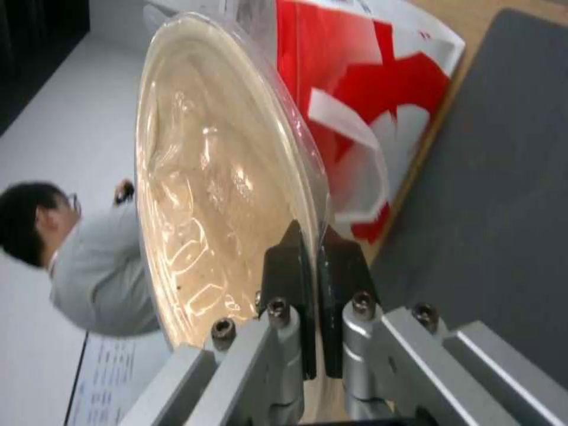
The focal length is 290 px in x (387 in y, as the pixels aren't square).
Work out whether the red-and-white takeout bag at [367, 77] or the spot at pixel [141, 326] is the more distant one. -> Probably the spot at pixel [141, 326].
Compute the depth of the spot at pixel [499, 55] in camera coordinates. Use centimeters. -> Its depth is about 35.5 cm.
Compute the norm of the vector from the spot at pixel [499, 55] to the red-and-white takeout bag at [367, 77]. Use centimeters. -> Looks like 17.6 cm.
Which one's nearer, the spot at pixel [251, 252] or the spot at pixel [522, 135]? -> Looks like the spot at pixel [251, 252].
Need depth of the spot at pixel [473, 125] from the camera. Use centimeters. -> It's roughly 37.9 cm from the lens.
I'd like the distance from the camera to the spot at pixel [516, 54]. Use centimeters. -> Maybe 33.7 cm.
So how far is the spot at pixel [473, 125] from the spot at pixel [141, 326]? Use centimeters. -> About 102.2 cm.
